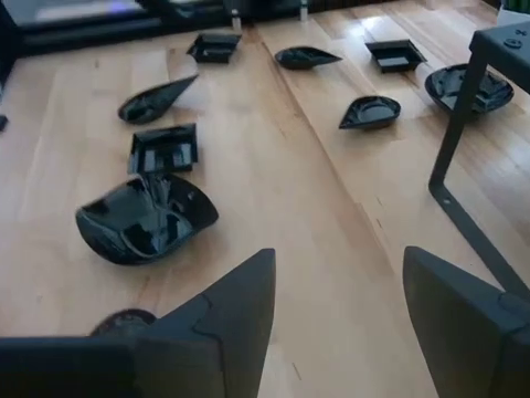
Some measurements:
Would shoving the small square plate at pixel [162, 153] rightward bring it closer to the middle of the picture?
yes

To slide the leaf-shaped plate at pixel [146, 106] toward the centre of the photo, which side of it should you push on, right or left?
left

